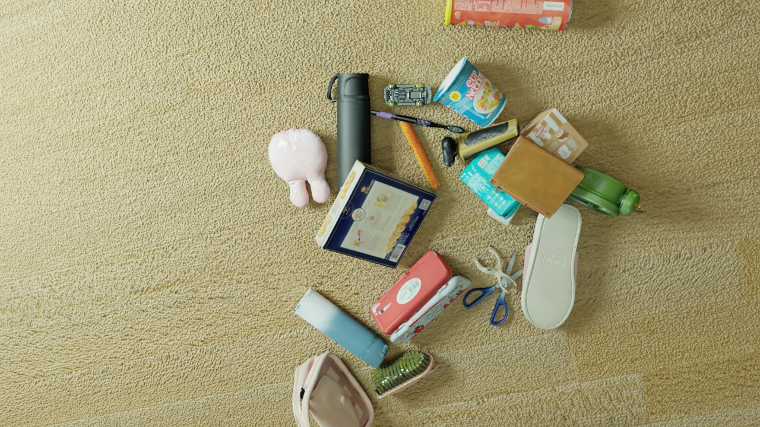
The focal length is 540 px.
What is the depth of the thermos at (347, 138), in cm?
106.6
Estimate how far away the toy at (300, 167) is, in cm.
109.1
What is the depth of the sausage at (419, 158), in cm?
107.5
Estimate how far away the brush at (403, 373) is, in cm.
117.8
